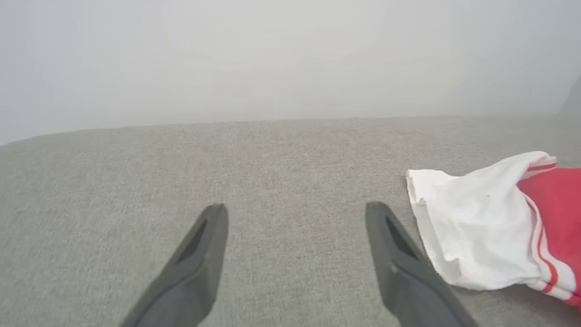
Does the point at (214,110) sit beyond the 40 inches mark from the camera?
no
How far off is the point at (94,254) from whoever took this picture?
9.6 inches
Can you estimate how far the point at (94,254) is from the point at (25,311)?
1.9 inches
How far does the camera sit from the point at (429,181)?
11.1 inches
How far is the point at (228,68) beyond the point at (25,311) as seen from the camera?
12.7 inches
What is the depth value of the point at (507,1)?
21.7 inches
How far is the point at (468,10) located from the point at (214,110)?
17.6 inches
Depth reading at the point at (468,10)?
21.7 inches
